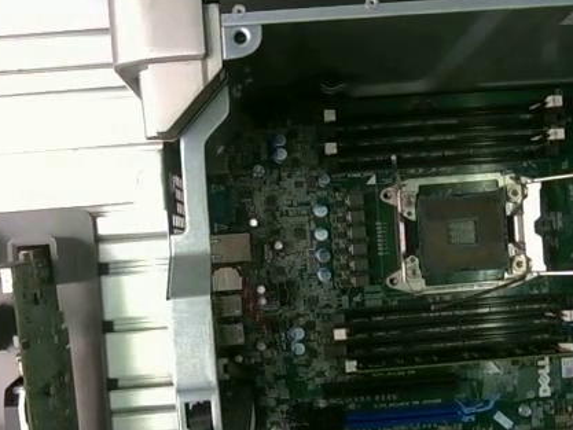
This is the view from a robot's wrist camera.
- How far is the spot at (x=283, y=280) from where the picture was taken (m)?
- It's roughly 0.348 meters from the lens.
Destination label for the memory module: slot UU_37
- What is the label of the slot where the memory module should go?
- UU_37
- I'm trying to tell which is farther from the camera, the spot at (x=48, y=379) or the open processor socket at (x=461, y=231).
- The open processor socket is the farther one.
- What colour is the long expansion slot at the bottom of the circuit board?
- Blue
- what depth is the spot at (x=397, y=180) at
[m]
- Somewhere near 0.352 meters.
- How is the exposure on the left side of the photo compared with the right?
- The left side is very bright and washed out, while the right side is much darker.
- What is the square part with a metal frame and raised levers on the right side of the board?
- It is a processor socket.
- The spot at (x=40, y=279) vs the spot at (x=179, y=13), which is nearer the lens?
- That's the spot at (x=179, y=13).
